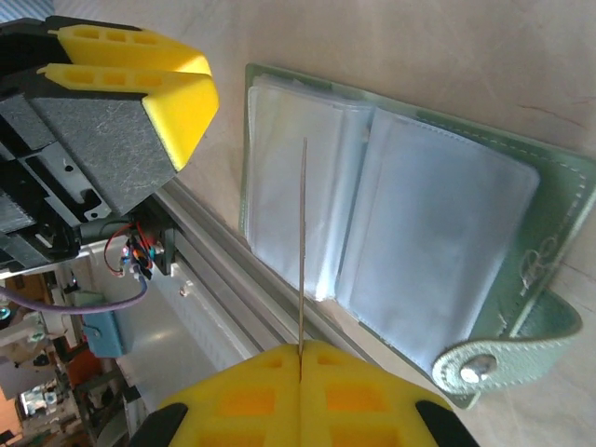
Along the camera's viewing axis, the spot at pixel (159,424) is 2 inches out.
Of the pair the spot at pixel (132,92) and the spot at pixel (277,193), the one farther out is the spot at pixel (277,193).
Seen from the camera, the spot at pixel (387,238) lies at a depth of 6 inches.
